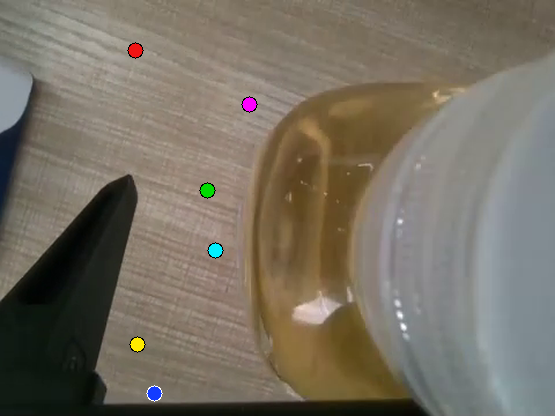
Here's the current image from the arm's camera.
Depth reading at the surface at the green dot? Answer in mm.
Roughly 203 millimeters
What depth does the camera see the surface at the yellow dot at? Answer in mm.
Roughly 198 millimeters
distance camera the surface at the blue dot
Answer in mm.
Roughly 200 millimeters
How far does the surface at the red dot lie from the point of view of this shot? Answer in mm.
Roughly 197 millimeters
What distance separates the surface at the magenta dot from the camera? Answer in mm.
Roughly 205 millimeters
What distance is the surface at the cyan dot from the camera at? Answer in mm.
Roughly 203 millimeters
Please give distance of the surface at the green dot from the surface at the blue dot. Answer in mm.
Roughly 114 millimeters
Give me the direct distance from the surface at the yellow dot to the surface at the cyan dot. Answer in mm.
Roughly 66 millimeters
